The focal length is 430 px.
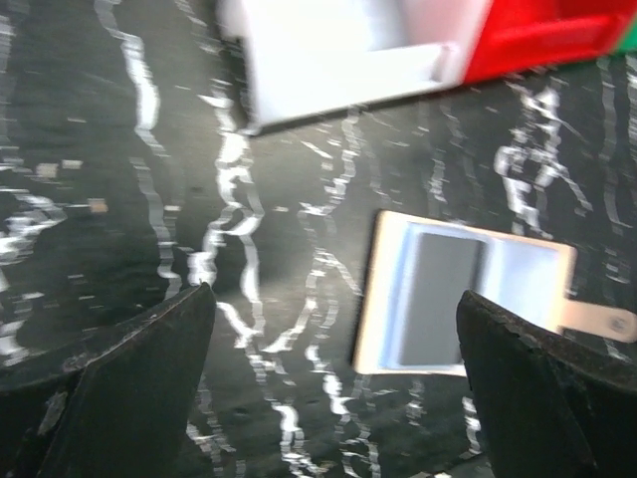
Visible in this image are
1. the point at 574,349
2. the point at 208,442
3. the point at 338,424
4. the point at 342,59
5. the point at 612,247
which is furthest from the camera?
the point at 612,247

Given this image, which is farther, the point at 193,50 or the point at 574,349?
the point at 193,50

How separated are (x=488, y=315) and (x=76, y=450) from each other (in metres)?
0.097

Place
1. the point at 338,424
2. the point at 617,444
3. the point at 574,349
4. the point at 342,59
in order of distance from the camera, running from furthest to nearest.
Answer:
the point at 338,424 → the point at 342,59 → the point at 574,349 → the point at 617,444

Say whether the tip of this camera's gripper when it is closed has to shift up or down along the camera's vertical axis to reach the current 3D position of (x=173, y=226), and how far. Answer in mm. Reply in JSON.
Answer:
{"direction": "up", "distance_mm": 26}

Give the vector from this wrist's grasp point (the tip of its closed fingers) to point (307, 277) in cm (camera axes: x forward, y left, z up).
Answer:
(11.6, 1.1, -0.4)

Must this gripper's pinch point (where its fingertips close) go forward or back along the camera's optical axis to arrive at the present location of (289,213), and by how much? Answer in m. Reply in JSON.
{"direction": "forward", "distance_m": 0.110}

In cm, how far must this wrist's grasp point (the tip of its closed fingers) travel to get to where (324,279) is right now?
12.0

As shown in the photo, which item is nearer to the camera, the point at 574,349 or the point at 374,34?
the point at 574,349

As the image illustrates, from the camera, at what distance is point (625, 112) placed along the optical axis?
32.1 cm

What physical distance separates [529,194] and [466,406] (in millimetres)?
160

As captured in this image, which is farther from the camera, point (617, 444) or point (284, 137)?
point (284, 137)

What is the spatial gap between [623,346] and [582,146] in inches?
6.71

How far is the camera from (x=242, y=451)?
0.869 ft

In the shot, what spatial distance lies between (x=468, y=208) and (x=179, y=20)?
0.210m

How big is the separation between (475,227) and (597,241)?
0.115 meters

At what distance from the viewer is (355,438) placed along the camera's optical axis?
285 mm

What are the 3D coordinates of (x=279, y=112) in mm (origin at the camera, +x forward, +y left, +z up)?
(219, 19, 64)

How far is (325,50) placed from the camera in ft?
0.833

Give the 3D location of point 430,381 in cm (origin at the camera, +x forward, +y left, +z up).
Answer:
(29.6, -7.9, -10.0)

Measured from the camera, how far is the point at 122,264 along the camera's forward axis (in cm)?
23.8

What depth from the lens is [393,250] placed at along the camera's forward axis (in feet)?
0.876

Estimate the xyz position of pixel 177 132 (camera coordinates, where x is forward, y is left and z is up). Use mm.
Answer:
(239, 77, 58)

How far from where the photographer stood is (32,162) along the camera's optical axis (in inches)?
8.77

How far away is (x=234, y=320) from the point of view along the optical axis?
0.256 meters

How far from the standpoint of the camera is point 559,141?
12.09 inches

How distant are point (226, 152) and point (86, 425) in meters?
0.190
